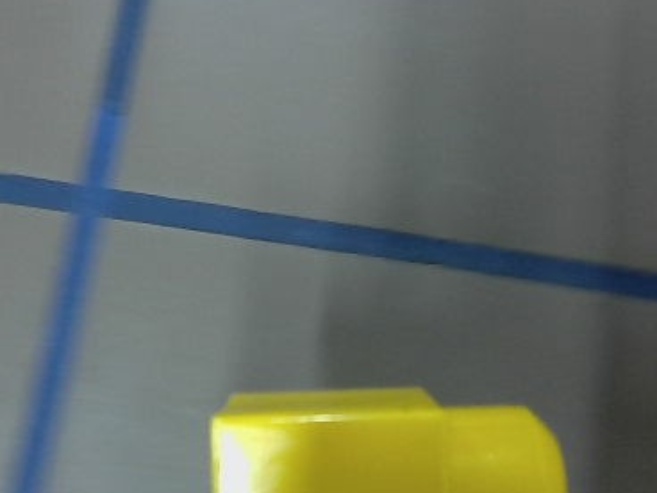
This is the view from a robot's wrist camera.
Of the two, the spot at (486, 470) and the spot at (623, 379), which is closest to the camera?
The spot at (486, 470).

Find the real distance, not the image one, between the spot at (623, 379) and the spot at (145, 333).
178 millimeters.

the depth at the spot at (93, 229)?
293 millimeters.

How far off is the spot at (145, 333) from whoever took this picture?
291 millimeters.

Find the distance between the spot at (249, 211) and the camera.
300 millimeters.

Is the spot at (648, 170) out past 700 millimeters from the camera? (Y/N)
N.

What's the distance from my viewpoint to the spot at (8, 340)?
284 millimeters.

